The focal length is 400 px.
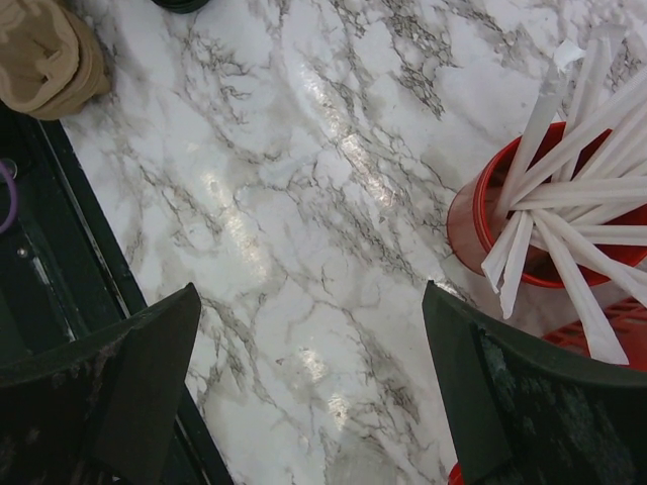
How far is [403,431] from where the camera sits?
0.399m

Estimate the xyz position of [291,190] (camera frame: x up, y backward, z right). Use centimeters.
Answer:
(5.8, -42.6, -3.7)

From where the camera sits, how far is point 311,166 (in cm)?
42.3

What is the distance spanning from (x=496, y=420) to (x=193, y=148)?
43.0cm

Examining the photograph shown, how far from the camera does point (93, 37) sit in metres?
0.427

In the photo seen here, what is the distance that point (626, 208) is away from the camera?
0.249 meters

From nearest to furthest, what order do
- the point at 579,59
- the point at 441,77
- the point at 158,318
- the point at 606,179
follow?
the point at 158,318
the point at 579,59
the point at 606,179
the point at 441,77

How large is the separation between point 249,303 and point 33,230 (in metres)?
0.283

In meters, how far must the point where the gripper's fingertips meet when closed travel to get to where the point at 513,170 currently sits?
0.188

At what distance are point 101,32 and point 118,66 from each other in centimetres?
4.9

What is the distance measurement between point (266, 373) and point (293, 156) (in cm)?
23.4

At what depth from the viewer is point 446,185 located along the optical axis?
0.402 meters

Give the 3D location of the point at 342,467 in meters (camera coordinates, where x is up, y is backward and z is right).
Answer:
(-0.230, -0.406, 0.016)

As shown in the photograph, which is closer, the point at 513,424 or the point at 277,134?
the point at 513,424

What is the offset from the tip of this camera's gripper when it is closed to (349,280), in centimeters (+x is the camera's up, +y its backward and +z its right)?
(-1.7, -26.4, 3.0)

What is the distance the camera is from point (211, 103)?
44.4 cm

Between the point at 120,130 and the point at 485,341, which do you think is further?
the point at 120,130

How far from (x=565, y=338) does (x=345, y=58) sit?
34.4cm

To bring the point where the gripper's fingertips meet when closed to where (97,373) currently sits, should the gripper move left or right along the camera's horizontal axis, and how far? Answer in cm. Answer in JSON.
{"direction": "left", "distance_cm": 4.2}

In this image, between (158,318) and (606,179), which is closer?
(158,318)

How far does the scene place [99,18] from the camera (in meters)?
0.470

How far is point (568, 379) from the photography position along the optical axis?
6.4cm

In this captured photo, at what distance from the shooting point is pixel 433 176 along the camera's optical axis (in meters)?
0.404

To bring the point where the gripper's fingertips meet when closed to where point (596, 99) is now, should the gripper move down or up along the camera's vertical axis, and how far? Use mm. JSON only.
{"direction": "up", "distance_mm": 102}

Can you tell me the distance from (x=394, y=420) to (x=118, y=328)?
14.09 inches

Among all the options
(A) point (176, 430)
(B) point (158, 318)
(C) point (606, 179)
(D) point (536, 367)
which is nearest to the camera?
(D) point (536, 367)

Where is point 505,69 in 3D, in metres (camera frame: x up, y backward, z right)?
(0.177, -0.396, 0.181)
